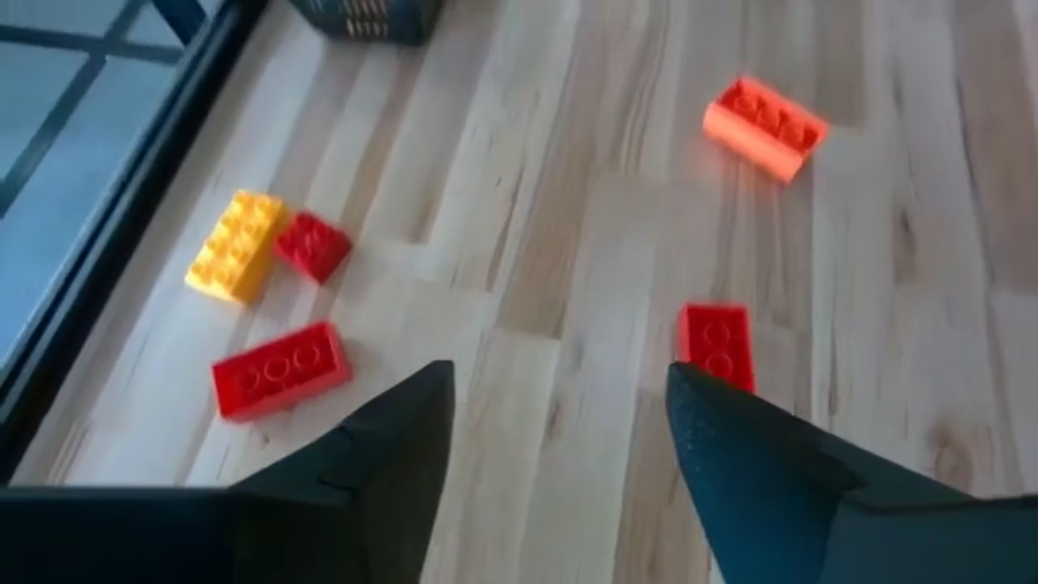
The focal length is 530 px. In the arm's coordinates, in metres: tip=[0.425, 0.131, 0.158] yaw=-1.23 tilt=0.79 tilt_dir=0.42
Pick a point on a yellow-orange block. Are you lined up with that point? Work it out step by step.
Yellow-orange block: at (229, 273)
Where the gripper would land if lowered straight down: (573, 477)
Offset right in the image ≈ -0.191 m
Offset up in the image ≈ 0.110 m
Image right, in the arm's axes = (cos(yaw), sin(yaw)) = (cos(-1.23), sin(-1.23)) = (0.334, -0.942)
Image up, in the arm's axes = (-sin(yaw), cos(yaw)) = (0.942, 0.334)
Move = offset right × image right + offset up × image up = -0.191 × (0.334, -0.942) + 0.110 × (0.942, 0.334) = (0.040, 0.217) m
Goal = tip + move = (0.425, 0.131) + (0.040, 0.217) = (0.465, 0.348) m
Length of the move = √(0.040² + 0.217²) = 0.221 m
Lined up (within 0.02 m)? 0.221 ≥ 0.02, so no
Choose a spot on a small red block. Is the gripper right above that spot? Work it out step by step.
Small red block: at (312, 244)
Where the gripper would land if lowered straight down: (573, 477)
Offset right in the image ≈ -0.146 m
Offset up in the image ≈ 0.128 m
Image right, in the arm's axes = (cos(yaw), sin(yaw)) = (cos(-1.23), sin(-1.23)) = (0.334, -0.942)
Image up, in the arm's axes = (-sin(yaw), cos(yaw)) = (0.942, 0.334)
Move = offset right × image right + offset up × image up = -0.146 × (0.334, -0.942) + 0.128 × (0.942, 0.334) = (0.072, 0.180) m
Goal = tip + move = (0.425, 0.131) + (0.072, 0.180) = (0.497, 0.311) m
Length of the move = √(0.072² + 0.180²) = 0.194 m
Lined up (within 0.02 m)? 0.194 ≥ 0.02, so no
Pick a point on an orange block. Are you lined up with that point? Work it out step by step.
Orange block: at (754, 120)
Where the gripper would land if lowered straight down: (573, 477)
Offset right in the image ≈ 0.119 m
Offset up in the image ≈ 0.202 m
Image right, in the arm's axes = (cos(yaw), sin(yaw)) = (cos(-1.23), sin(-1.23)) = (0.334, -0.942)
Image up, in the arm's axes = (-sin(yaw), cos(yaw)) = (0.942, 0.334)
Move = offset right × image right + offset up × image up = 0.119 × (0.334, -0.942) + 0.202 × (0.942, 0.334) = (0.230, -0.045) m
Goal = tip + move = (0.425, 0.131) + (0.230, -0.045) = (0.655, 0.086) m
Length of the move = √(0.230² + (-0.045)²) = 0.234 m
Lined up (within 0.02 m)? 0.234 ≥ 0.02, so no
